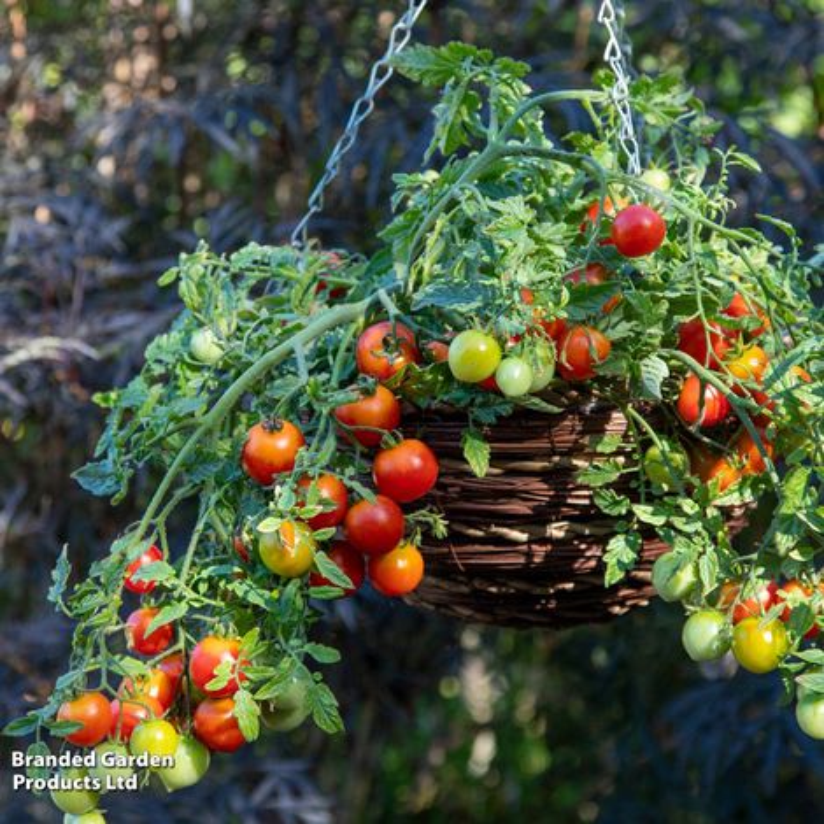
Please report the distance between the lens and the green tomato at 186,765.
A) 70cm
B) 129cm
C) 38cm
B) 129cm
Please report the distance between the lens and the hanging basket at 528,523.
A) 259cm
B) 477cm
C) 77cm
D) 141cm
D) 141cm
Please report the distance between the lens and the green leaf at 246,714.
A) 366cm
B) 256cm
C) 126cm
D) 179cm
C) 126cm
